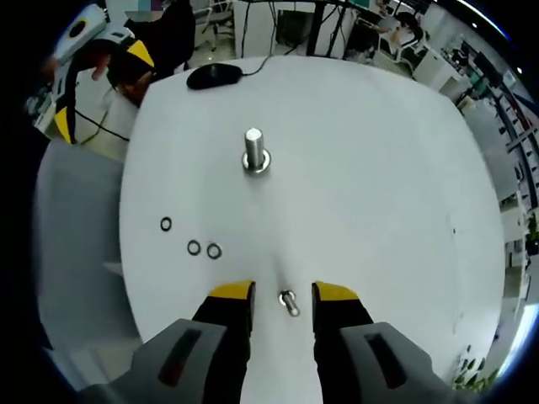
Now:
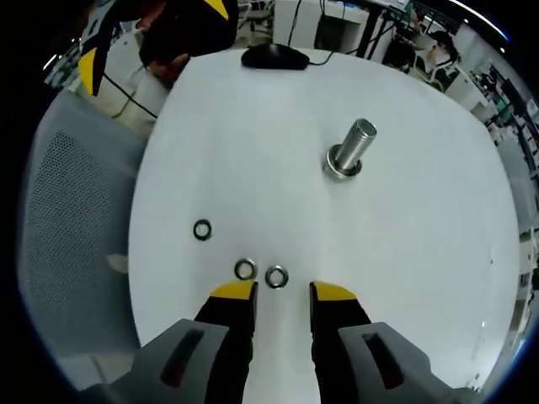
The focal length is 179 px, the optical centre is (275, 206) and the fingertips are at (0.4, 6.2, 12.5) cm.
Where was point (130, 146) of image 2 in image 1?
[111, 173]
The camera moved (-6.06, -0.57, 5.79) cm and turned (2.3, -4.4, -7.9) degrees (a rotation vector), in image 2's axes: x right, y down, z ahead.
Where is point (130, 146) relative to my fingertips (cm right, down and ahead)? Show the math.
Match in image 1: (111, 173)
Lens distortion: too large to triangulate
Depth by eye ~ 16.7 cm
Right of the camera ~ -19.1 cm
Down from the camera ~ -7.9 cm
From the fingertips = (right, down, depth) - fingertips = (-19.1, -7.9, 16.7) - (0.4, 6.2, 12.5) = (-19.5, -14.1, 4.2) cm
Would closing now pinch that exact spot? no
